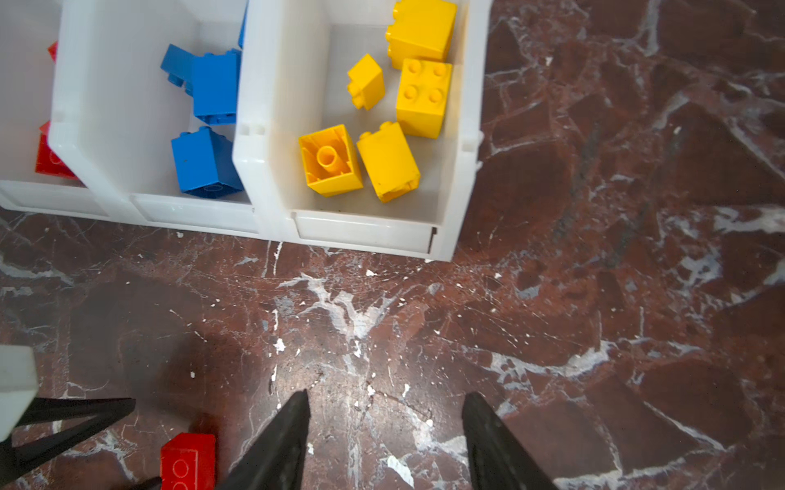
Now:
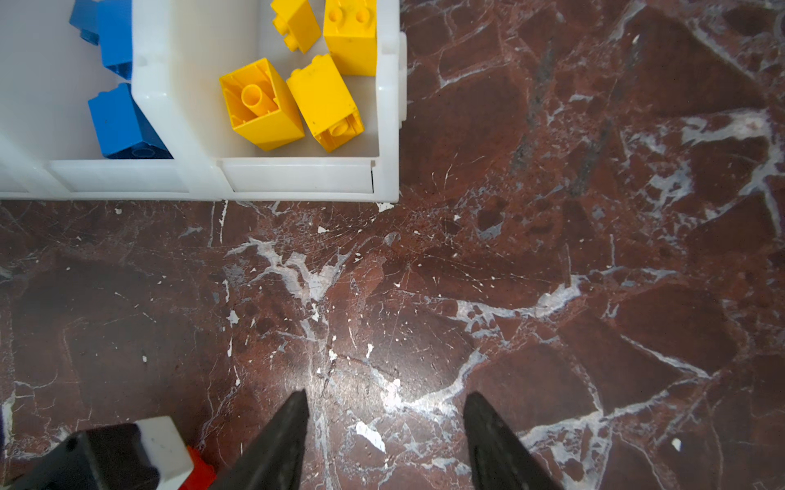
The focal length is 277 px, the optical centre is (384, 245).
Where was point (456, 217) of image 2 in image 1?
[497, 275]
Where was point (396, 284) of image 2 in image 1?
[436, 331]
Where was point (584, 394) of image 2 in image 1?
[605, 453]
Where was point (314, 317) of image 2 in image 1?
[356, 354]
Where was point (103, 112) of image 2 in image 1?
[185, 152]
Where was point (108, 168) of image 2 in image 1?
[188, 205]
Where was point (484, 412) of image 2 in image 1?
on the gripper
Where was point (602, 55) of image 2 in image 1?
[644, 141]
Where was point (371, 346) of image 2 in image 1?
[407, 386]
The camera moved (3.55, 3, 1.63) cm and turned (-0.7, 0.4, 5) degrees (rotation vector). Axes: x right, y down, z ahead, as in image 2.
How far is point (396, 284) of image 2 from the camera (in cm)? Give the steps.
Same point in image 1: (436, 331)
Lens distortion: small
With the camera's turn undone = (436, 331) rotated by (0.7, -0.4, -5) degrees = (441, 322)
Shift in x = 441 - 396 = 45 px
Pixels from centre = 441 - 384 = 57 px
Depth = (focal length * move right - pixels from centre * move ahead) / shift = (277 * 3.55 - 57 * 1.63) / 45 = (983.35 - 92.91) / 45 = 890.44 / 45 = 19.8 cm
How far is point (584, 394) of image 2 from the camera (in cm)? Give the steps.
Same point in image 1: (605, 453)
Lens distortion: small, but non-square pixels can throw off triangulation
Depth by eye ~ 18.7 cm
